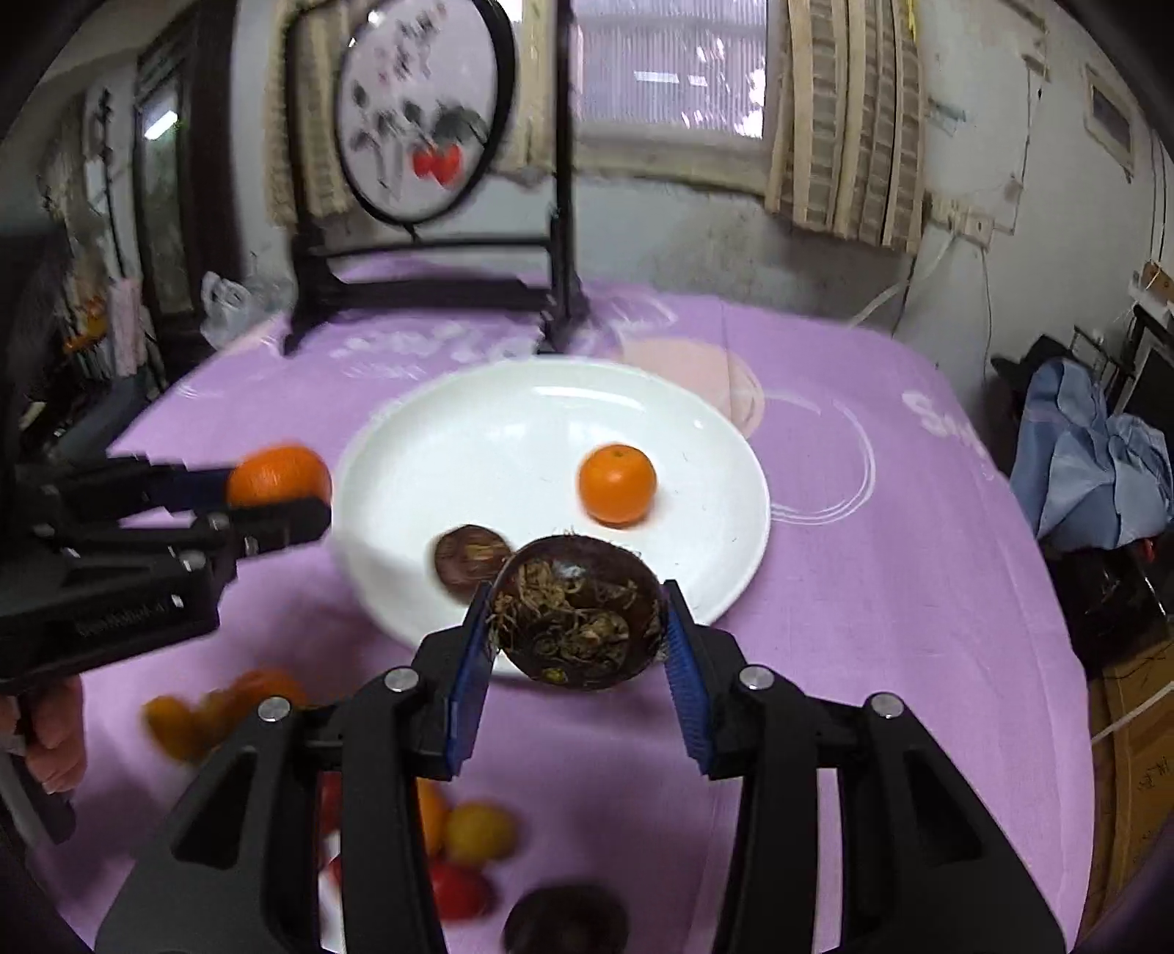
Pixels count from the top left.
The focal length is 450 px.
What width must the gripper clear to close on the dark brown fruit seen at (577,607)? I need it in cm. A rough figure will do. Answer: approximately 4 cm
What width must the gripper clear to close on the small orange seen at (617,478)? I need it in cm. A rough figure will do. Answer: approximately 4 cm
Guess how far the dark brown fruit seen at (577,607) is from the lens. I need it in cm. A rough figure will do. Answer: approximately 9 cm
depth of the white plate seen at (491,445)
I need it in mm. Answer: approximately 312 mm
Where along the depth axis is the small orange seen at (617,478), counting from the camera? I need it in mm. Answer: approximately 242 mm
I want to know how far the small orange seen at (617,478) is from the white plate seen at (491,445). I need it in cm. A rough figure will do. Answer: approximately 11 cm
